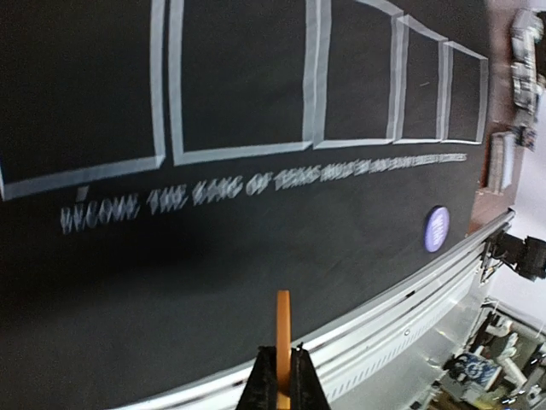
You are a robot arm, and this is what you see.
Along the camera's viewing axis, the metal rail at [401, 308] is 302 millimetres out.
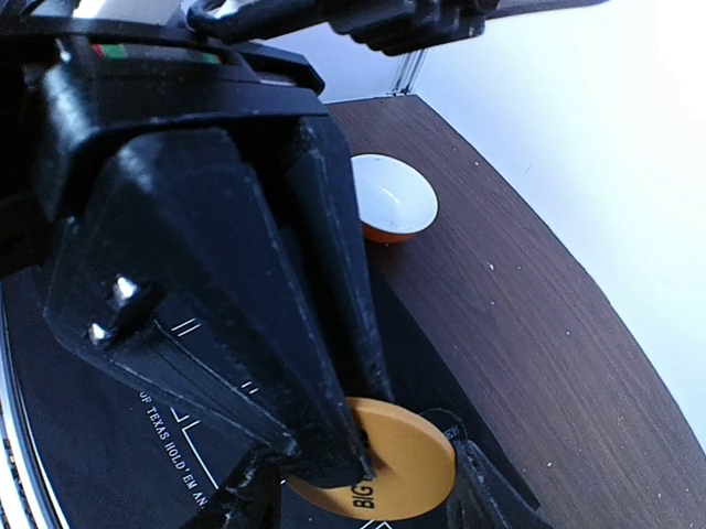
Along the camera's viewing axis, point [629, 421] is 376 millimetres out.
